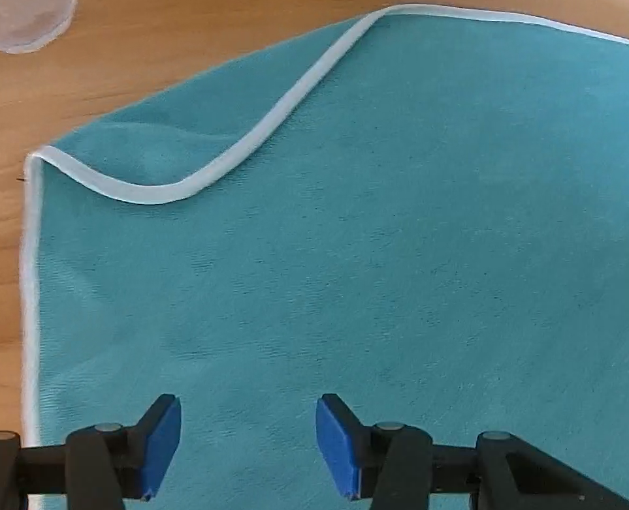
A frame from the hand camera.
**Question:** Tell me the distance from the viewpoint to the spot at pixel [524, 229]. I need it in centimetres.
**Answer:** 20.7 centimetres.

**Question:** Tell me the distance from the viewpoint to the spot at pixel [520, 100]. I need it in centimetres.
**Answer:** 23.3 centimetres.

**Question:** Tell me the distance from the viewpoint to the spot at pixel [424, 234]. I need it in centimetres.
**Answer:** 20.0 centimetres.

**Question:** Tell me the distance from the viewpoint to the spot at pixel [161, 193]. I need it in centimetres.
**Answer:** 18.7 centimetres.

